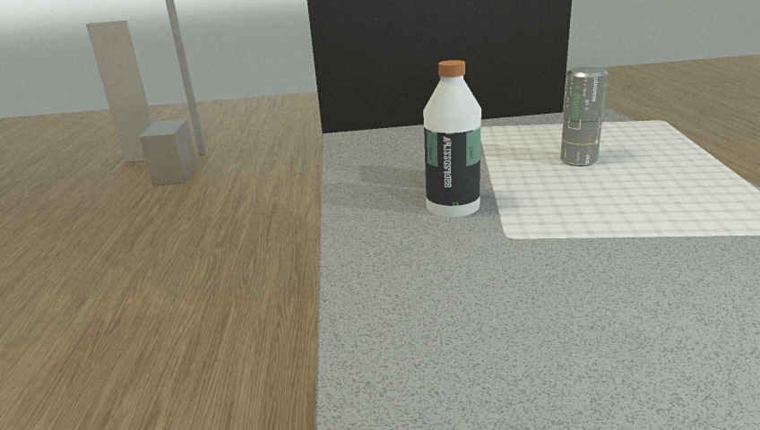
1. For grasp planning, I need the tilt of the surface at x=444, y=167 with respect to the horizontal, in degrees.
90
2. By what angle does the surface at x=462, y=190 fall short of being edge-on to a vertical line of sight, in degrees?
0
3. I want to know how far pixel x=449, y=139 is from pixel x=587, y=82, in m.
0.25
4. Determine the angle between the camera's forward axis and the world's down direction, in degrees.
64
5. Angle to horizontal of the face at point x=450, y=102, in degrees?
59
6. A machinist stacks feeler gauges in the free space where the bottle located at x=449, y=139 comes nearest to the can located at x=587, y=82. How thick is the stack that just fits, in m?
0.18
